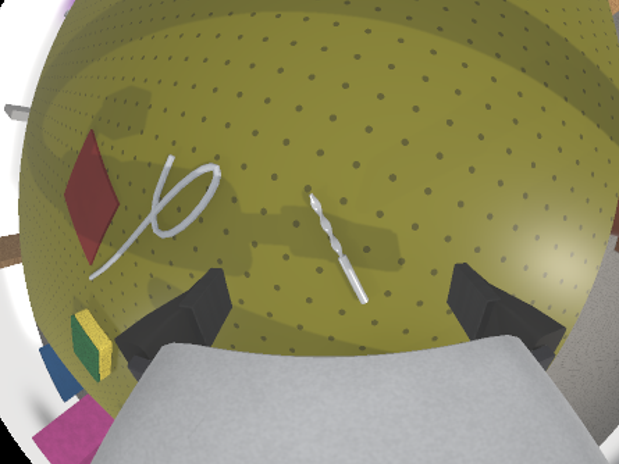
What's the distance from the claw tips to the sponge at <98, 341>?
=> 29.8 centimeters.
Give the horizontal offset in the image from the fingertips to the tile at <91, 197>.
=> Left: 23.8 centimeters.
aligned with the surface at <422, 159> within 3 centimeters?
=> No.
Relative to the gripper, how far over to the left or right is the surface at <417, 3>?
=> Right: 5.3 centimeters.
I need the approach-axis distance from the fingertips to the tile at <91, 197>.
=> 6.3 centimeters.
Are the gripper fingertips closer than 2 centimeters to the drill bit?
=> No.
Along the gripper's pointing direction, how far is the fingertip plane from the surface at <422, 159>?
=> 3.9 centimeters.
